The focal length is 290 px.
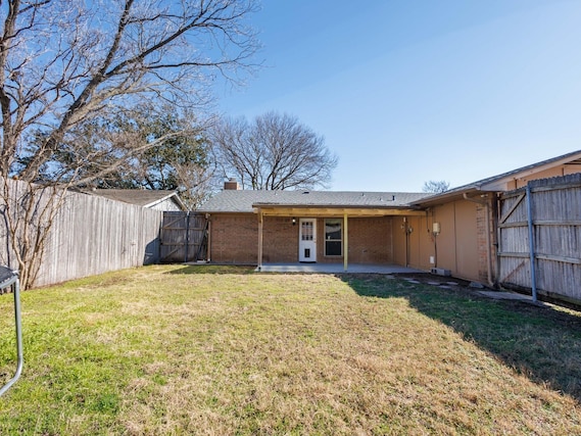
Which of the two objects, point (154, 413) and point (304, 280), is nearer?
point (154, 413)

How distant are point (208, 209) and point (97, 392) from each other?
11031 mm

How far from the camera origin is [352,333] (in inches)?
158

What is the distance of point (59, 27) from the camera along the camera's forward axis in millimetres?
8117

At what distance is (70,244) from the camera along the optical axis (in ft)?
27.1

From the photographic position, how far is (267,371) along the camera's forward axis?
9.63 ft

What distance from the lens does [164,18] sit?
10088 millimetres

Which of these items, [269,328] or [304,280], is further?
[304,280]

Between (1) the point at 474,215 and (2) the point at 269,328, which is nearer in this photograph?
(2) the point at 269,328

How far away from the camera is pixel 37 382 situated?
2.76m

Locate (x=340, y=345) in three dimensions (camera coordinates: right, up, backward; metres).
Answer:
(0.62, -1.57, -3.59)

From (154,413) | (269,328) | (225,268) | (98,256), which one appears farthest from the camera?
(225,268)

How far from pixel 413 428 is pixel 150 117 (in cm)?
1316

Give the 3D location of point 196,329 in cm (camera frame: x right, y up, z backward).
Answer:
(-132, -158, -421)

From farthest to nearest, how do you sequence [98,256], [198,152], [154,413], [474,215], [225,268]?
1. [198,152]
2. [225,268]
3. [98,256]
4. [474,215]
5. [154,413]

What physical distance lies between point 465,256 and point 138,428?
8.90 m

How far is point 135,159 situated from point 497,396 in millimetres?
15796

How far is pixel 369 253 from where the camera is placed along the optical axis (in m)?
13.3

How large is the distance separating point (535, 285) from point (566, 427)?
4605 millimetres

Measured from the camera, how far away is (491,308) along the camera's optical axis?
531 cm

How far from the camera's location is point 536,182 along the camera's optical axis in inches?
224

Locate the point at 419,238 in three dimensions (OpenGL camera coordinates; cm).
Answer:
(497, -80, -1111)

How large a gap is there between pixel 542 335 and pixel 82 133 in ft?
44.7
